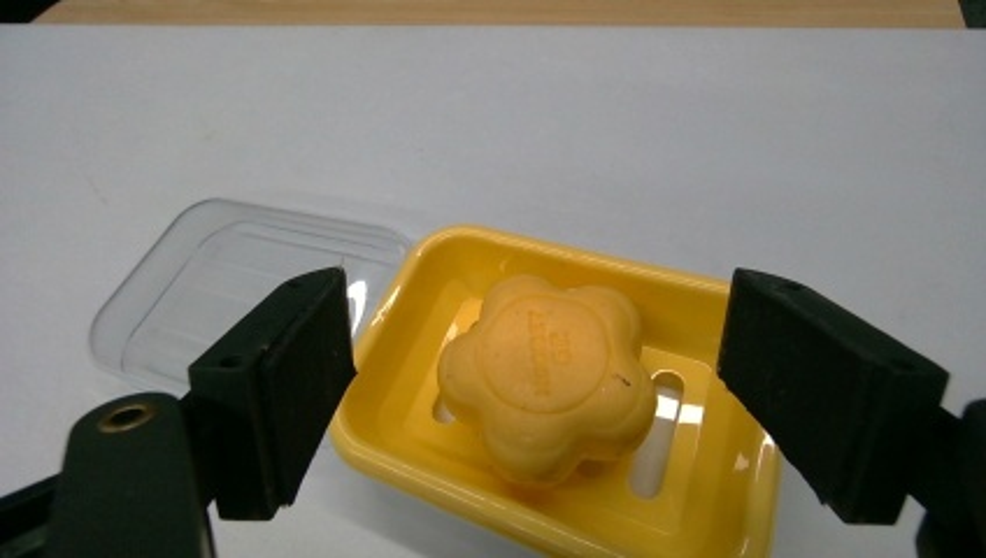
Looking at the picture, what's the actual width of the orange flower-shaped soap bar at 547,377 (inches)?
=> roughly 2.3 in
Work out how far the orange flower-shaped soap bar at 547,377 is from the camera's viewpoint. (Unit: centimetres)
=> roughly 13.9 cm
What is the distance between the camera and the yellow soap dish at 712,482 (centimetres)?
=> roughly 15.0 cm
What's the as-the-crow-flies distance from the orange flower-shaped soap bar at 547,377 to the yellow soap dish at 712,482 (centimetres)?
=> roughly 6.2 cm
